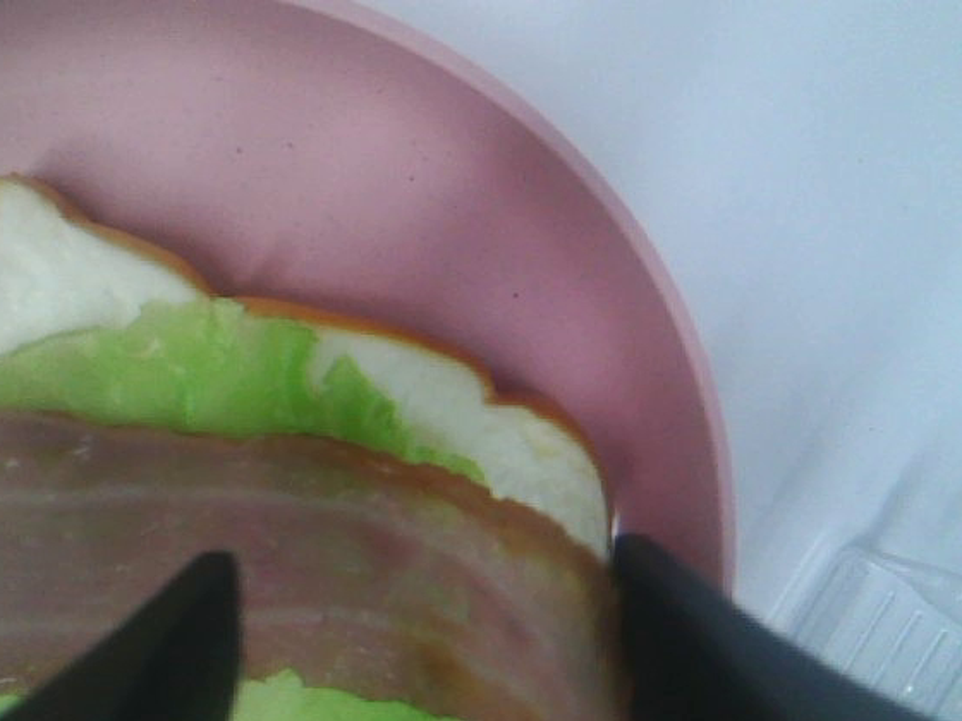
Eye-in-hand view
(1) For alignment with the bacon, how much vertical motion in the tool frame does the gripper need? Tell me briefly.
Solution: Offset is 0.7 centimeters up.
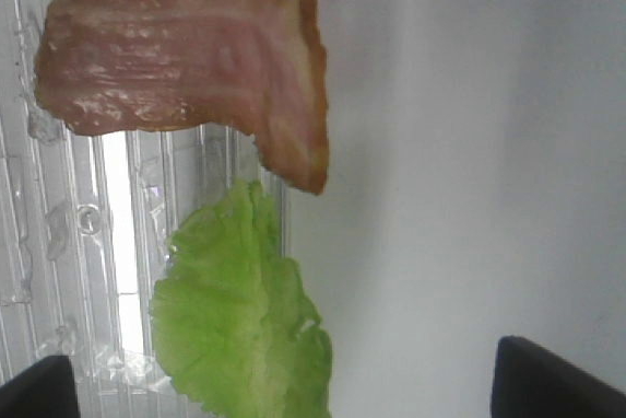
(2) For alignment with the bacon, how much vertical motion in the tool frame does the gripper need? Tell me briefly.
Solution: Offset is 6.3 centimeters up.
